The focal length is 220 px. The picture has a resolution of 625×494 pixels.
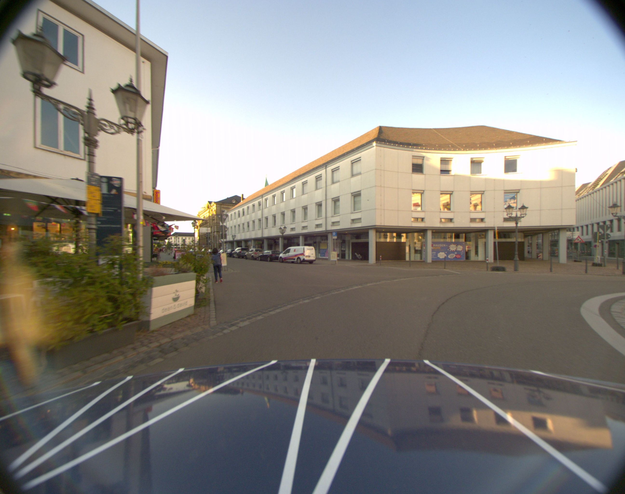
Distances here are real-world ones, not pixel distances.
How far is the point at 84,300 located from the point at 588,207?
74.6 m

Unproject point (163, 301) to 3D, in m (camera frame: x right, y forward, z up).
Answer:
(-2.92, 4.28, -1.01)

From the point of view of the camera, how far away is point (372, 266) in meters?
19.7

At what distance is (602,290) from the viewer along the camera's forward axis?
819cm

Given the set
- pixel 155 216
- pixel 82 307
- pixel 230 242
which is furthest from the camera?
pixel 230 242

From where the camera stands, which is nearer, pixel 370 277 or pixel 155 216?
pixel 155 216

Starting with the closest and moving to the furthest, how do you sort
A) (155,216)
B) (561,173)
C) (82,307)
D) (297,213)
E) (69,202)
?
(82,307) < (69,202) < (155,216) < (561,173) < (297,213)

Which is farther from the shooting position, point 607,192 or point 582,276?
point 607,192

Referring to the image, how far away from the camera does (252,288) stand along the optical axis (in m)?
9.31

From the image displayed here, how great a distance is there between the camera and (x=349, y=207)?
23.5 meters

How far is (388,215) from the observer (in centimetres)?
2128

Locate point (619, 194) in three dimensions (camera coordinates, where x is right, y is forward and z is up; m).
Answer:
(49.71, 35.69, 8.95)

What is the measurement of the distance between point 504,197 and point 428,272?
15.5m

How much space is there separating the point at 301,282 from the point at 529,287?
937 centimetres

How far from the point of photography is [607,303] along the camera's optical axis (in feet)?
20.2

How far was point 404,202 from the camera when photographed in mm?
21733

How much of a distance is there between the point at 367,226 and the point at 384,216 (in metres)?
1.82

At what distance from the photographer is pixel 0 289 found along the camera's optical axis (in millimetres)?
5368

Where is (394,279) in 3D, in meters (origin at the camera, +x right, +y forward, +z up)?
(4.17, 11.29, -1.55)

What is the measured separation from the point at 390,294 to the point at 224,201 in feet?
257

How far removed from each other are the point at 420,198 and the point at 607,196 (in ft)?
148

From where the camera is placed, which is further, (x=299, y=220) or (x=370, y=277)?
(x=299, y=220)

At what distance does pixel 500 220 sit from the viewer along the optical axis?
2226 cm
